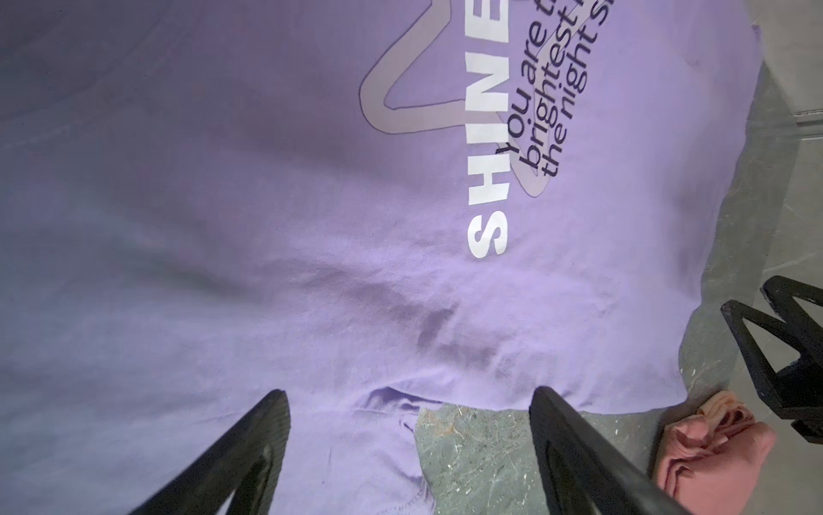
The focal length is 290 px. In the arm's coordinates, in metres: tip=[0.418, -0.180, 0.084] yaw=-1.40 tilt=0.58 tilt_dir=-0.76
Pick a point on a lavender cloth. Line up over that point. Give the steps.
Lavender cloth: at (244, 243)
Where the gripper would land: (348, 332)
Offset right in the image ≈ -0.046 m
Offset up in the image ≈ 0.047 m
Image right, in the arm's axes = (cos(yaw), sin(yaw)) = (cos(-1.40), sin(-1.40)) = (0.170, -0.985)
Image up, in the arm's axes = (-sin(yaw), cos(yaw)) = (0.985, 0.170)
Move = offset right × image right + offset up × image up = -0.046 × (0.170, -0.985) + 0.047 × (0.985, 0.170) = (0.038, 0.053) m
New position = tip + move = (0.418, -0.180) + (0.038, 0.053) = (0.456, -0.127) m
Distance to move = √(0.038² + 0.053²) = 0.065 m
Lined up before moving (within 0.02 m)? 0.065 ≥ 0.02, so no
